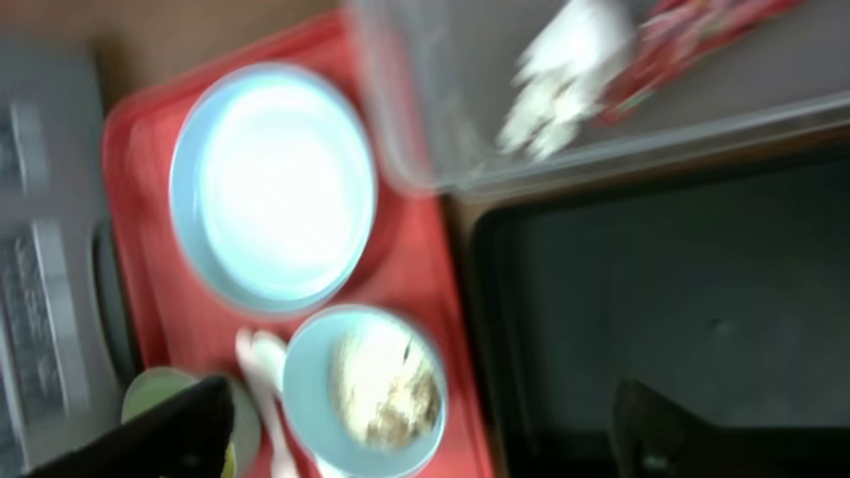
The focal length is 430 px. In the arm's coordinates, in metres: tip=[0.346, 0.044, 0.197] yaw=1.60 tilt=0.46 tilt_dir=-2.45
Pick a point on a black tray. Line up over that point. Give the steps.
Black tray: pixel (668, 283)
Going straight down, the gripper lands at: (510, 270)
Offset right in the image ≈ 0.094 m
Offset up in the image ≈ -0.004 m
Image right, in the arm's axes = (cos(yaw), sin(yaw)) = (cos(1.60), sin(1.60)) = (-0.029, 1.000)
Image up, in the arm's axes = (-sin(yaw), cos(yaw)) = (-1.000, -0.029)
Move = offset right × image right + offset up × image up = 0.094 × (-0.029, 1.000) + (-0.004) × (-1.000, -0.029) = (0.001, 0.094) m
New position = tip + move = (0.346, 0.044) + (0.001, 0.094) = (0.347, 0.138) m
Length of the move = √(0.001² + 0.094²) = 0.094 m
Lined up to begin with (within 0.02 m)? 0.094 ≥ 0.02, so no
